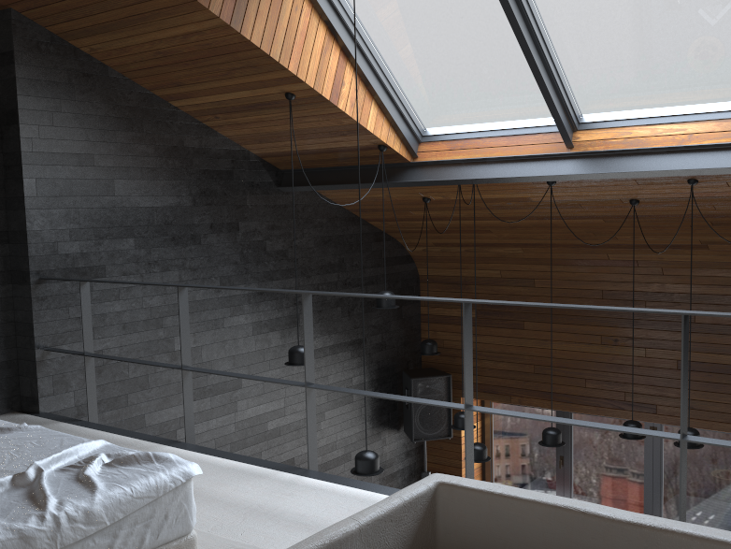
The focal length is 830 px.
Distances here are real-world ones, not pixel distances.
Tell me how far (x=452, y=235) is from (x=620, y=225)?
1806 millimetres

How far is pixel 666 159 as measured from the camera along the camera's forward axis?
17.6ft

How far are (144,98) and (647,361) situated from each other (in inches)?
198

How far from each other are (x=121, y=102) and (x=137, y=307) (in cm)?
148

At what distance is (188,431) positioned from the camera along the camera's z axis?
4793 millimetres

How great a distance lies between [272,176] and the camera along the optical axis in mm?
7280

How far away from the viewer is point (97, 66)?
585cm

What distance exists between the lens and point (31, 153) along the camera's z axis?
547 centimetres

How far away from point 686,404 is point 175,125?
4555 mm

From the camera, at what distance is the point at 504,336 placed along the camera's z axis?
28.3ft

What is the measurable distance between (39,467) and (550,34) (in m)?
4.23

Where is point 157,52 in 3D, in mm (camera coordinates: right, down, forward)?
(-1373, -1462, 5547)

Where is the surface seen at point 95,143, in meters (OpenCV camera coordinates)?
(-1.88, -0.91, 5.86)

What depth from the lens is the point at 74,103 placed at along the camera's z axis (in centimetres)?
571

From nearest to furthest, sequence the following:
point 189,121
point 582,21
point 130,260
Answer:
point 582,21, point 130,260, point 189,121

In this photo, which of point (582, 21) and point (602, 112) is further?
point (602, 112)

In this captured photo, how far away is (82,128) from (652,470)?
6.20 m

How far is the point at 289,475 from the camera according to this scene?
4.11m

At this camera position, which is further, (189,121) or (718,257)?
(718,257)

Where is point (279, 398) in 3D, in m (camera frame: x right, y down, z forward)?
(-0.77, 1.12, 7.43)

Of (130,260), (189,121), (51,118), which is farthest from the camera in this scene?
(189,121)

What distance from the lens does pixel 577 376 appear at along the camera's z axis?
8.17 meters

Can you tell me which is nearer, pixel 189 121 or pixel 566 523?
pixel 566 523
